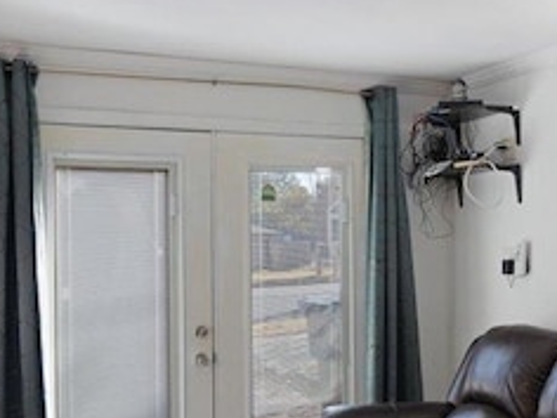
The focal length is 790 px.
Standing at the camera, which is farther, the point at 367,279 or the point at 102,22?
the point at 367,279

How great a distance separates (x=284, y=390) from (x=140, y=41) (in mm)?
1915

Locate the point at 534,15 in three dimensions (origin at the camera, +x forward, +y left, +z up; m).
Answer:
(3.13, -1.05, 0.80)

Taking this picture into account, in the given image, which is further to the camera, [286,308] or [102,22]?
[286,308]

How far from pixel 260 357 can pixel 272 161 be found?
1.03 m

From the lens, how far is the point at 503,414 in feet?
10.7

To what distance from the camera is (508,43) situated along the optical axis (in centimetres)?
363

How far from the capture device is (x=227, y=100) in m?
4.20

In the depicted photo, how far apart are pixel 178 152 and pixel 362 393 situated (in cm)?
162

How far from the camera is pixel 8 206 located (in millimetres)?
3742

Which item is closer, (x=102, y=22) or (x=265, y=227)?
(x=102, y=22)

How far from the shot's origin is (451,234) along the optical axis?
4541 mm

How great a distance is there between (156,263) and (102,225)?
313 millimetres

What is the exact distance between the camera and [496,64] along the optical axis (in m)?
4.08

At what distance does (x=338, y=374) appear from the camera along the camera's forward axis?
14.4 ft

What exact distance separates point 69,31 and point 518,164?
2.18 metres

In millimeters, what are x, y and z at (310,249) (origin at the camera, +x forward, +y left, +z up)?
(4351, -188, -220)

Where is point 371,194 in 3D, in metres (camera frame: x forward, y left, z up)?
(4.31, -0.52, 0.08)

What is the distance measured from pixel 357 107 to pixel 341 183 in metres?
0.43

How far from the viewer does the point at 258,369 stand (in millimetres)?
4233

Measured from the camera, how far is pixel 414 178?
14.5 feet
